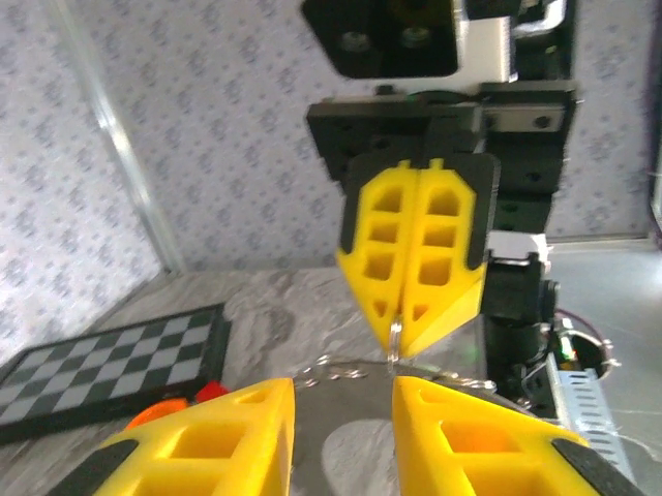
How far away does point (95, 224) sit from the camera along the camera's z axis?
0.848m

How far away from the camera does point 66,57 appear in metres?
0.807

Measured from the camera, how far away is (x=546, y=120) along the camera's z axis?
147mm

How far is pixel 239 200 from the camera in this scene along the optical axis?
0.901 meters

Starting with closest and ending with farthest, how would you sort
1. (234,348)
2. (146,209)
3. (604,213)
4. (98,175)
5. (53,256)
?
(234,348) → (604,213) → (53,256) → (98,175) → (146,209)

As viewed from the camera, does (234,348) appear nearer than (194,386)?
No

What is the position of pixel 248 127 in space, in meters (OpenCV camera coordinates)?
(-0.175, -0.243, 0.813)

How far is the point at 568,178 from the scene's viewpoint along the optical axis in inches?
27.39

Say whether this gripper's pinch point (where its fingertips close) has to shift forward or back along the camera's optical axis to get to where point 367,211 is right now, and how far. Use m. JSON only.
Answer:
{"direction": "forward", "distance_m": 0.050}

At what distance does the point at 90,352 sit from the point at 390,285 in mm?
673

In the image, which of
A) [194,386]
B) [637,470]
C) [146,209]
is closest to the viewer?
[637,470]

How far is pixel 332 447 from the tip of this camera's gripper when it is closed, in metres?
0.404

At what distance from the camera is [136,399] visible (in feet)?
1.764

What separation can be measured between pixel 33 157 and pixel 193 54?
0.351 meters

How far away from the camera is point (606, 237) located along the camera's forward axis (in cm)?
70.9

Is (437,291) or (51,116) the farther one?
(51,116)

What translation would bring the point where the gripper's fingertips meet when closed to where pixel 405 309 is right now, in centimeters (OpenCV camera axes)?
(2.2, -1.5, 4.0)

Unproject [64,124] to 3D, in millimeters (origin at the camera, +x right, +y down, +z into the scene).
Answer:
(-537, -246, 795)

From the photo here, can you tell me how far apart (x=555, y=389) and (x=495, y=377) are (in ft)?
0.213

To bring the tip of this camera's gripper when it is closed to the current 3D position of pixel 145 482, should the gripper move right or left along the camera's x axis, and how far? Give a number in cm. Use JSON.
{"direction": "left", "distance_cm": 2.8}

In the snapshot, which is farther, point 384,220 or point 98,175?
point 98,175

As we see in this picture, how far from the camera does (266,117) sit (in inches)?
31.23

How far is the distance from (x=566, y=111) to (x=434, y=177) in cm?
5.4

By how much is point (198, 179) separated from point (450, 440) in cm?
91.4

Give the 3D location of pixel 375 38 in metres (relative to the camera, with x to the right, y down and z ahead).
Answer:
(0.012, -0.062, 0.119)

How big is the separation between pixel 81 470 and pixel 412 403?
54 mm

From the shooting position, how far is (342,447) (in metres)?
0.448
